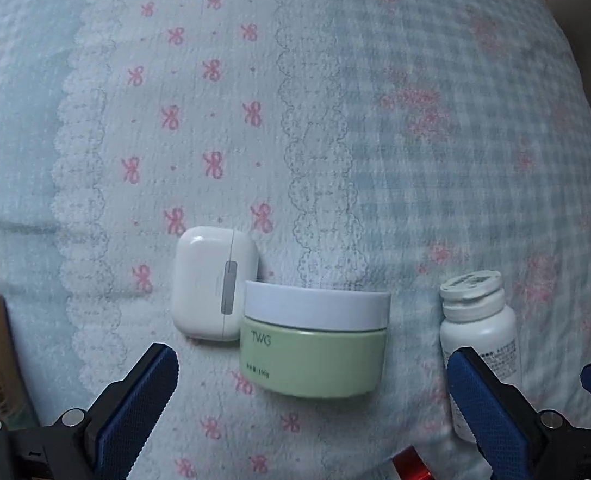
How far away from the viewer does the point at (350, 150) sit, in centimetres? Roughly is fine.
Maybe 19 centimeters.

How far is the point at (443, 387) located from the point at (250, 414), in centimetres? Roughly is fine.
Approximately 13 centimeters.

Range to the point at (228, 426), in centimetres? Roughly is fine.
It's about 17 centimeters away.

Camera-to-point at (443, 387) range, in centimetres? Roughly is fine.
19 centimeters.

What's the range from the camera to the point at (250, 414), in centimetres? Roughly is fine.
18 centimeters, roughly.

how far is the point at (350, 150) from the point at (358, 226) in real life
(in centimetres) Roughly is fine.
Roughly 5 centimeters.

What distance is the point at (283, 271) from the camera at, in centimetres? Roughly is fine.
Close to 18 centimeters.

